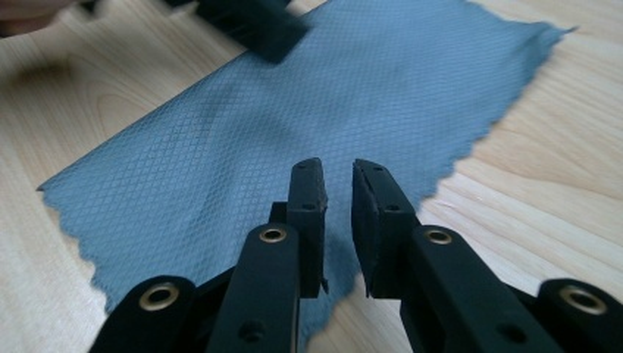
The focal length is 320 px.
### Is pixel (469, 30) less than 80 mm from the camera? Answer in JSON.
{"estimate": false}

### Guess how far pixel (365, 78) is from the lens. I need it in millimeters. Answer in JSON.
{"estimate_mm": 168}

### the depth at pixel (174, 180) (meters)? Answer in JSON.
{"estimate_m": 0.138}

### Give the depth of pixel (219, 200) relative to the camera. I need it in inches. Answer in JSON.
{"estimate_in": 5.2}

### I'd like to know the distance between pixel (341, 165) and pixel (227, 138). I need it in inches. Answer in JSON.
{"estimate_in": 2.1}

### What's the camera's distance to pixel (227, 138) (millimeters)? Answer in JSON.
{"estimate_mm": 147}

